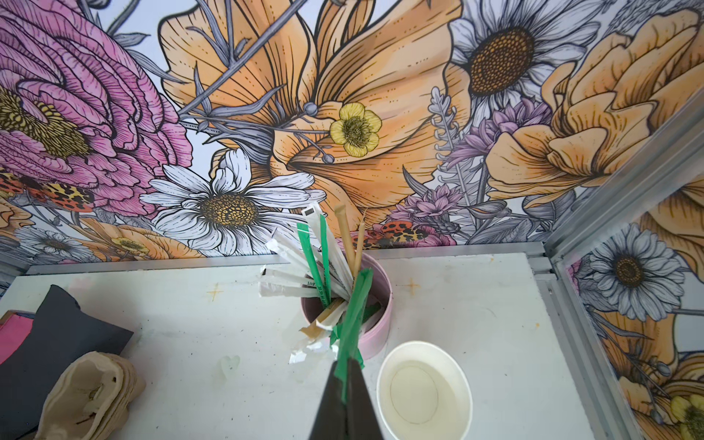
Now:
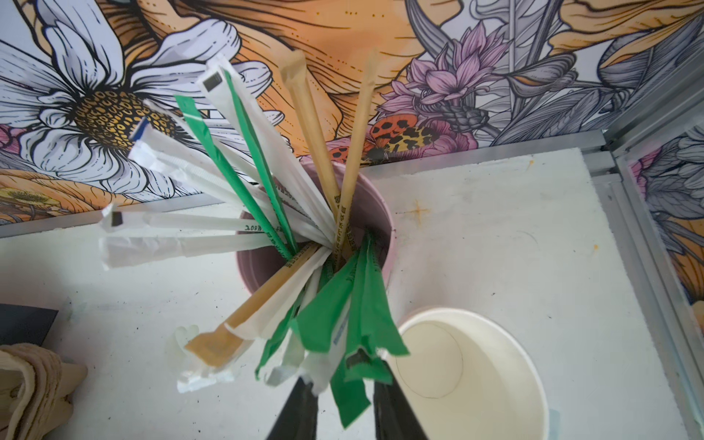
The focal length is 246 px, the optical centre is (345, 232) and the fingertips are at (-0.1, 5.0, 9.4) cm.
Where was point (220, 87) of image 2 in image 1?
[312, 214]
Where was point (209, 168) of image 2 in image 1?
[298, 249]
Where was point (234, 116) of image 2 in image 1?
[316, 226]
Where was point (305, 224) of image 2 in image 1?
[338, 286]
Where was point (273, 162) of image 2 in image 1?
[329, 251]
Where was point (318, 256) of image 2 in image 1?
[343, 305]
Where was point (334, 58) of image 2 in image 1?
[363, 191]
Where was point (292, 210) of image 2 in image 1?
[332, 277]
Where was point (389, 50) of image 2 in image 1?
[395, 190]
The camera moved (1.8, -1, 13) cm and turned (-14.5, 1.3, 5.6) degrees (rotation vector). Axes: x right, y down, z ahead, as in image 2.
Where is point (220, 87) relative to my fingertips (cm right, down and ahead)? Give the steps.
Same point in image 1: (312, 214)
Lens distortion: small
With the camera's turn undone = (312, 214) rotated by (14.5, -1.3, -5.6) degrees = (300, 153)
Parallax in x = 300 − 220 = 80 px
Pixels from centre = 300 − 345 = -45 px
Depth = (focal length × move right − pixels from centre × move ahead) ÷ parallax = (246 × 1.8 − (-45) × 13) ÷ 80 = (442.8 − (-585)) ÷ 80 = 1027.8 ÷ 80 = 12.8 cm
Right of the camera ≈ -6.4 cm
Down from the camera ≈ -7.1 cm
Offset = (right, down, depth) − fingertips = (-6.4, -7.1, 12.8) − (-0.1, 5.0, 9.4) = (-6.3, -12.1, 3.4) cm
Is that point where the fingertips would close? no
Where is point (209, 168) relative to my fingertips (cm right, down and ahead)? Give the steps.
Same point in image 1: (298, 249)
Lens distortion: small
With the camera's turn undone = (298, 249) rotated by (14.5, -1.3, -5.6) degrees = (290, 191)
Parallax in x = 290 − 209 = 81 px
Pixels from centre = 290 − 345 = -55 px
Depth = (focal length × move right − pixels from centre × move ahead) ÷ parallax = (246 × 1.8 − (-55) × 13) ÷ 81 = (442.8 − (-715)) ÷ 81 = 1157.8 ÷ 81 = 14.3 cm
Right of the camera ≈ -7.9 cm
Down from the camera ≈ -3.5 cm
Offset = (right, down, depth) − fingertips = (-7.9, -3.5, 14.3) − (-0.1, 5.0, 9.4) = (-7.8, -8.5, 4.9) cm
Is that point where the fingertips would close? no
